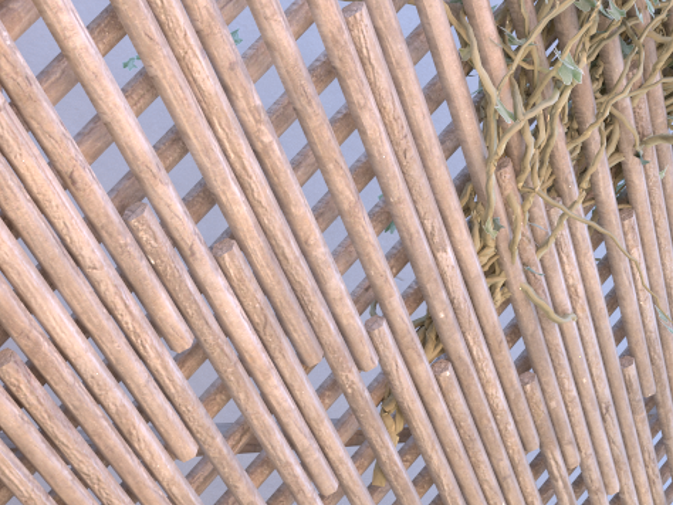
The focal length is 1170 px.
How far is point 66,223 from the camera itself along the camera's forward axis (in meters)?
1.37

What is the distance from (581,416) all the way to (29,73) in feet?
4.18

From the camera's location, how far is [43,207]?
4.47 ft

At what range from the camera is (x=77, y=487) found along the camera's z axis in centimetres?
144

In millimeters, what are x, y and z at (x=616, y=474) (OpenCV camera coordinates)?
(567, 436, 2377)

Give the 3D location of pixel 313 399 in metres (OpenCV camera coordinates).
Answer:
(-0.03, 0.20, 1.70)

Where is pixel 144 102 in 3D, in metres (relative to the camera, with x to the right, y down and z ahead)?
(-0.23, -0.16, 1.50)

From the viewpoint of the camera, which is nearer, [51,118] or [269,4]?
[51,118]

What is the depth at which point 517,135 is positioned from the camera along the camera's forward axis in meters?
1.91

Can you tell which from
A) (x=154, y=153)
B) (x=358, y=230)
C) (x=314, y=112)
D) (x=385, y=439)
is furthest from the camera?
(x=385, y=439)

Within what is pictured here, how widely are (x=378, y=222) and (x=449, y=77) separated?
0.21 m

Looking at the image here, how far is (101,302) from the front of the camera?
4.69ft

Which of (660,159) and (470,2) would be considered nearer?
(470,2)

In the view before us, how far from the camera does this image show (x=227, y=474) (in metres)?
1.62

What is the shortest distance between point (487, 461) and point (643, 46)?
0.69 metres

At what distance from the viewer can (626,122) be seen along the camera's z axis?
2076 millimetres

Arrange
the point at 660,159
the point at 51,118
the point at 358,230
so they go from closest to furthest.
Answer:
the point at 51,118
the point at 358,230
the point at 660,159

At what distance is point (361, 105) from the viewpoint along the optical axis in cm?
167

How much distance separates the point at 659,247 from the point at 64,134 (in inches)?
50.4

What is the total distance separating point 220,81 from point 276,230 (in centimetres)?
19

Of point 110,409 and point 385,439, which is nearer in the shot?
point 110,409

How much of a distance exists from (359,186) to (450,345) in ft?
1.00

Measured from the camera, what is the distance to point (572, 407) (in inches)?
86.5
